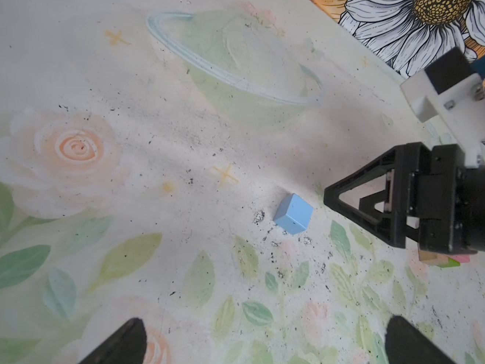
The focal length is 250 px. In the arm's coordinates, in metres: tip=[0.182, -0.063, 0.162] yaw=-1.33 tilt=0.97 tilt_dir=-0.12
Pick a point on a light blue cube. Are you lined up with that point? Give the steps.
Light blue cube: at (294, 211)
Going straight down, the gripper lands at: (183, 320)
Gap right in the image ≈ 0.100 m
Gap up in the image ≈ 0.102 m
Image right, in the arm's axes = (cos(yaw), sin(yaw)) = (cos(-1.33), sin(-1.33)) = (0.238, -0.971)
Image up, in the arm's axes = (-sin(yaw), cos(yaw)) = (0.971, 0.238)
Move = gap right × image right + gap up × image up = 0.100 × (0.238, -0.971) + 0.102 × (0.971, 0.238) = (0.123, -0.073) m
Target = tip + move = (0.182, -0.063) + (0.123, -0.073) = (0.305, -0.136) m
Distance to move = √(0.123² + (-0.073)²) = 0.143 m
Lined up (within 0.02 m)? 0.143 ≥ 0.02, so no
